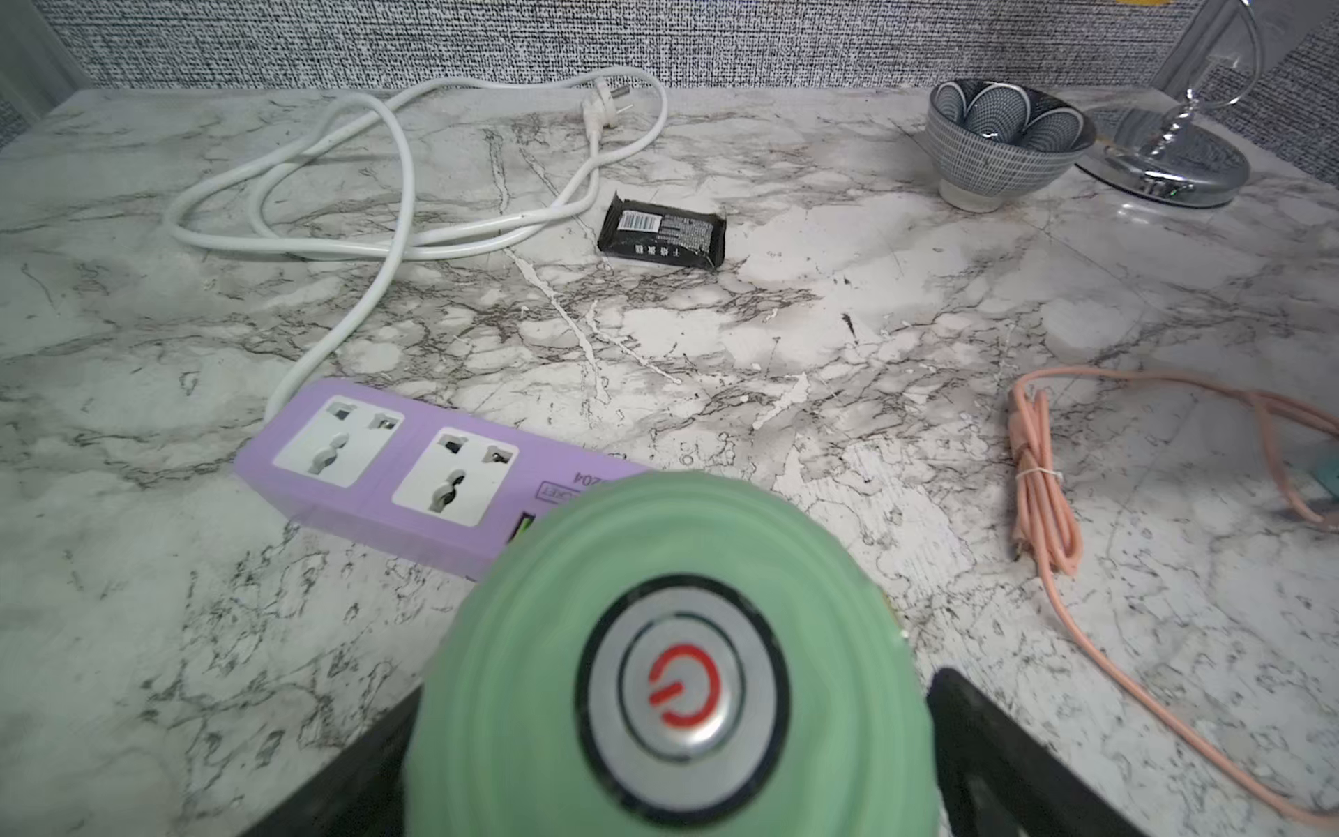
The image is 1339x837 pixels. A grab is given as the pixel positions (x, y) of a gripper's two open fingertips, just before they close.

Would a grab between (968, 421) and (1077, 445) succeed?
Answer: Yes

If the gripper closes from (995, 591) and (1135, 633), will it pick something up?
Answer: No

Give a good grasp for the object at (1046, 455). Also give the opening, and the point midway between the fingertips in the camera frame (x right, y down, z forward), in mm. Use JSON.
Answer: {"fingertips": [[988, 440], [1073, 462]], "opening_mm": 39, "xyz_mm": [165, 11, 224]}

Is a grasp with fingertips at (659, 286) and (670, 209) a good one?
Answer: Yes

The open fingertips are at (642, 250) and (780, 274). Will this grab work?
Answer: No

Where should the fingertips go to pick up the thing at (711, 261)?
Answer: [[591, 248], [731, 268]]

